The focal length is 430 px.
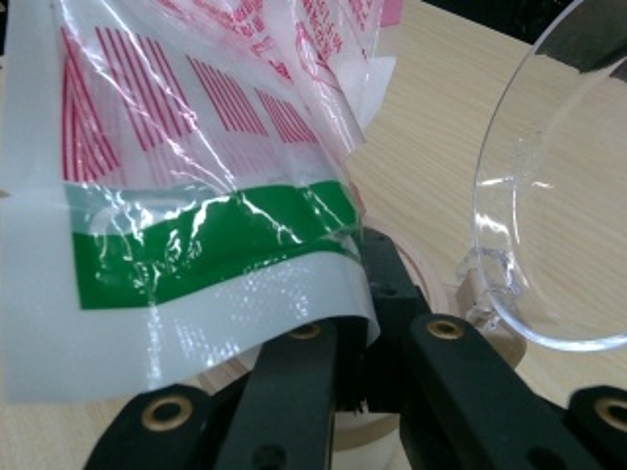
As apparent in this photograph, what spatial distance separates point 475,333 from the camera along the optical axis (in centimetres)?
7.4

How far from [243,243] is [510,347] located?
3.67 inches

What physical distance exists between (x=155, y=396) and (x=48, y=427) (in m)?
0.168

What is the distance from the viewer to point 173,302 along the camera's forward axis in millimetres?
73

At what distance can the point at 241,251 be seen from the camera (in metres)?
0.078

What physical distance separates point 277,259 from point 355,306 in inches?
0.67

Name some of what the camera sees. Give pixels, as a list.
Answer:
- green band (212,239)

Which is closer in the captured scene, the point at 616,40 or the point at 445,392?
the point at 445,392

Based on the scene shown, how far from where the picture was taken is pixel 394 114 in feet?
1.249

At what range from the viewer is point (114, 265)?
0.085 metres

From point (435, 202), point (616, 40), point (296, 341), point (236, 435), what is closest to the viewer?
point (236, 435)

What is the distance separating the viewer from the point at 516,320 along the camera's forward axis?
107mm

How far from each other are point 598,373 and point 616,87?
166 mm

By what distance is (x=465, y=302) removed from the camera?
12.9cm

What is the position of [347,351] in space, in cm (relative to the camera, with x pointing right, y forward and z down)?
(0.6, 8.0, 2.2)

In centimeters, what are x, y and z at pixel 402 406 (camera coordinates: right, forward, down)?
(1.7, 8.1, 3.3)

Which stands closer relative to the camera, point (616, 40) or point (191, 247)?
point (191, 247)

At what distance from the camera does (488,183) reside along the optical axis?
0.127 m
